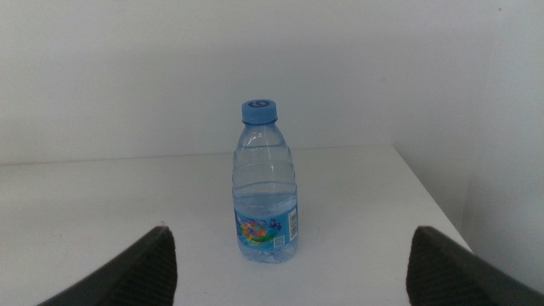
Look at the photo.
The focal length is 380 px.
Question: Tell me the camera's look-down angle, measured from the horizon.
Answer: About 24°.

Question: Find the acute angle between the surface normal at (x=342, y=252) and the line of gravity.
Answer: About 0°.

